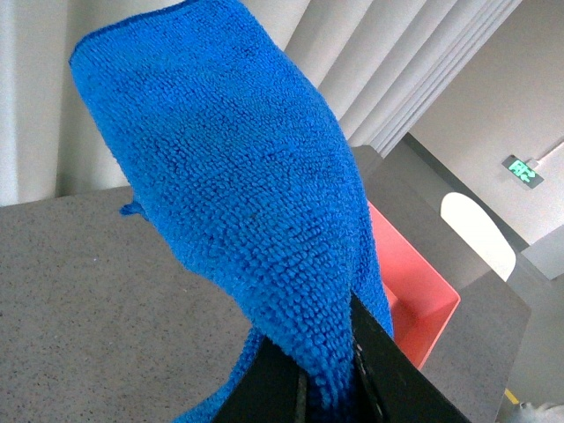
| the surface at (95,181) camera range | 22 inches |
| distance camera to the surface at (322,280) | 3 inches |
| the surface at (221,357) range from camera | 18 inches |
